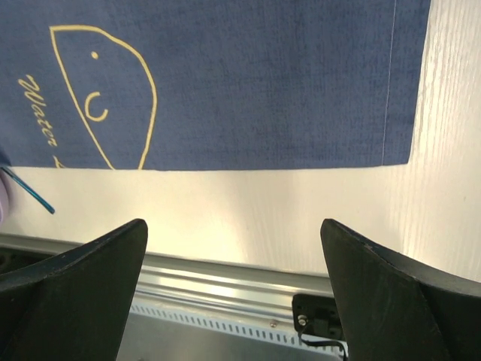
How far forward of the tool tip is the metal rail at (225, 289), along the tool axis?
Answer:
Estimated 0.071 metres.
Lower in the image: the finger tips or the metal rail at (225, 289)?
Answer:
The metal rail at (225, 289) is lower in the image.
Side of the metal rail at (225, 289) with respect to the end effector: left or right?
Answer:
Confirmed: left.
